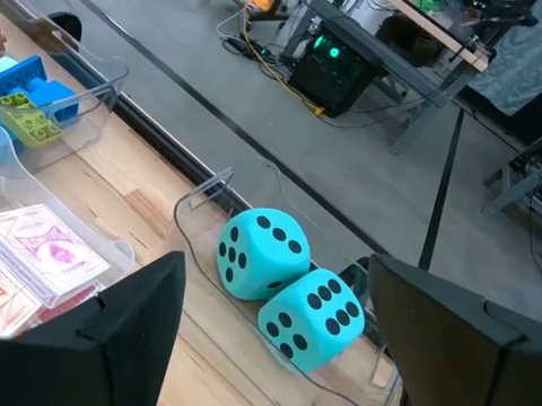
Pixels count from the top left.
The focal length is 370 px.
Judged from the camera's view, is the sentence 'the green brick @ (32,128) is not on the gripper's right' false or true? true
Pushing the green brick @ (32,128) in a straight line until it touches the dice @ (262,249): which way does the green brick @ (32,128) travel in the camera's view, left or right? right
